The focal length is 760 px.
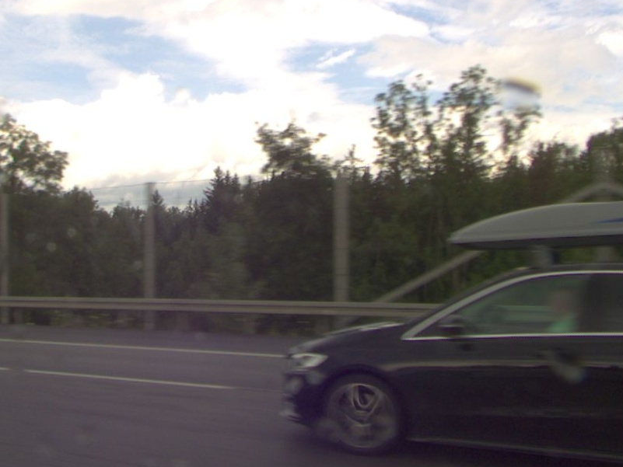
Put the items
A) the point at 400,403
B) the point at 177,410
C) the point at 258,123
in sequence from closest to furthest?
the point at 400,403, the point at 177,410, the point at 258,123

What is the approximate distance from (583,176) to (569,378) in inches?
2403

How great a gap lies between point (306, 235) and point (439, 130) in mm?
20501

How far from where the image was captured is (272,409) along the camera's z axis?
830 centimetres

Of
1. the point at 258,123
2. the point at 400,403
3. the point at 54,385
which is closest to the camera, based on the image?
the point at 400,403

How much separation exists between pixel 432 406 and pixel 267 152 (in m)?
40.0

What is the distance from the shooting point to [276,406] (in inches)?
333

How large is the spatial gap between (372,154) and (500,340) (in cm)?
5213

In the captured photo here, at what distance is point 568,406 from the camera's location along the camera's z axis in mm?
5743

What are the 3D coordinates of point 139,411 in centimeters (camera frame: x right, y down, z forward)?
(-182, 182, 788)

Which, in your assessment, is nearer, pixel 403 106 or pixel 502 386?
pixel 502 386

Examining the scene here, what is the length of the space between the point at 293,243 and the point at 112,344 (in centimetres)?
2687

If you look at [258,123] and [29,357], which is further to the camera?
[258,123]

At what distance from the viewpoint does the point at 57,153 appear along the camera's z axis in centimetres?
5528

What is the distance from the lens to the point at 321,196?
143 feet

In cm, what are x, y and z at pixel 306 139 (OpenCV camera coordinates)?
(-42, -519, 4473)

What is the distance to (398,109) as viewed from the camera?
5720 cm

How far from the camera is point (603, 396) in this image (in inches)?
223

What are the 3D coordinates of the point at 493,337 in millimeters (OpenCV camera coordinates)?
(1337, 763, 6068)

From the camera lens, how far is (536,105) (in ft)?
190

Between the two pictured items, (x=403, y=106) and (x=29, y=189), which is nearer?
(x=29, y=189)

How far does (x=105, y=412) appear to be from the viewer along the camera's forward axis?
781 cm

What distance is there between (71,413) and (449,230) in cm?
5054
